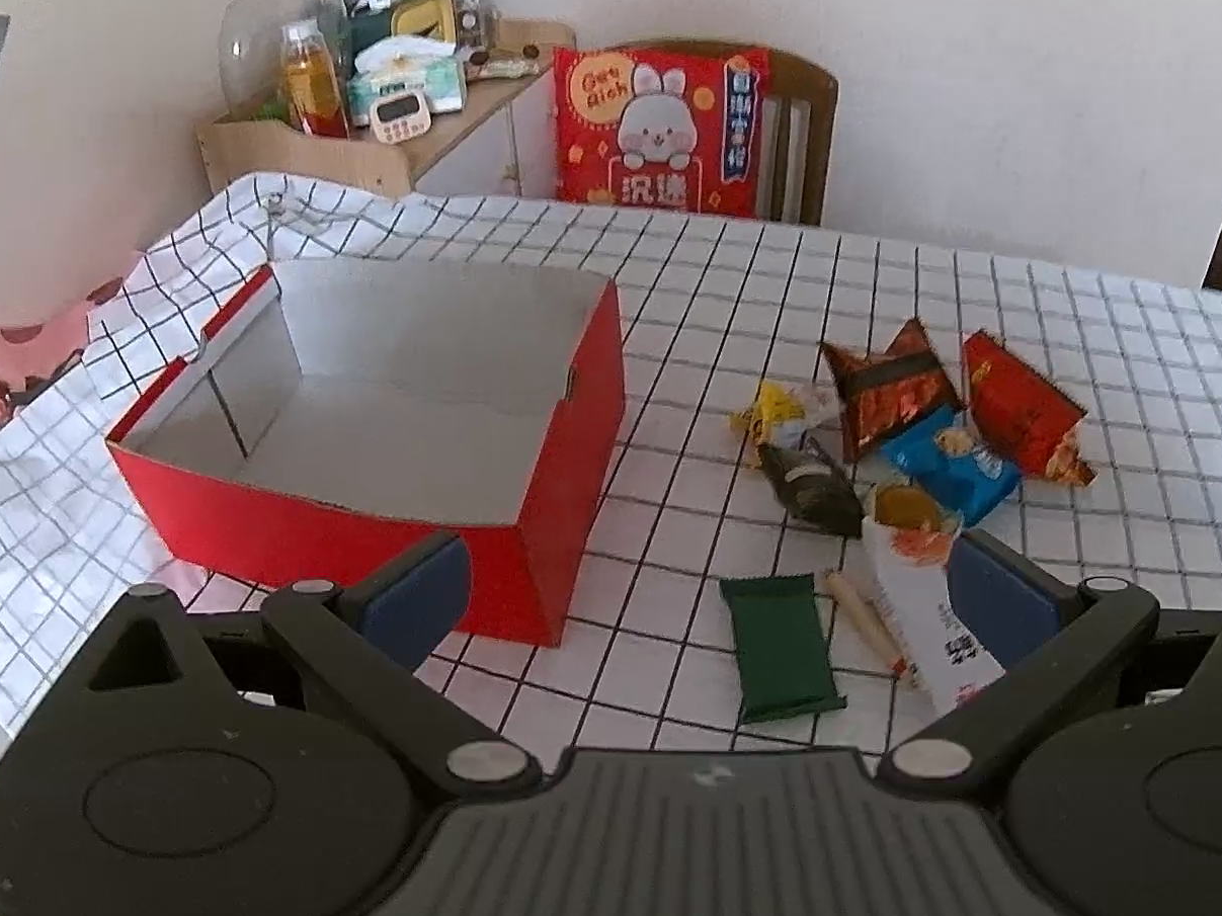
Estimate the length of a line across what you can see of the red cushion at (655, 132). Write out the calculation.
Actual size ≈ 33.0 cm
Edges: (557, 132), (758, 132)
Size in pixels = 758 − 557 = 201 px
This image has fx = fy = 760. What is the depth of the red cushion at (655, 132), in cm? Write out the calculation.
Distance from the camera = focal length × actual size ÷ size in pixels = 760 × 33.0 ÷ 201 = 124.8 cm
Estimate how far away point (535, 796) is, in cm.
5.5
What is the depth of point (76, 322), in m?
0.60
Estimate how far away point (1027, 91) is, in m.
1.16
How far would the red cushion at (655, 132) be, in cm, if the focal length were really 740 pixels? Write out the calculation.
Distance from the camera = focal length × actual size ÷ size in pixels = 740 × 33.0 ÷ 201 = 121.5 cm
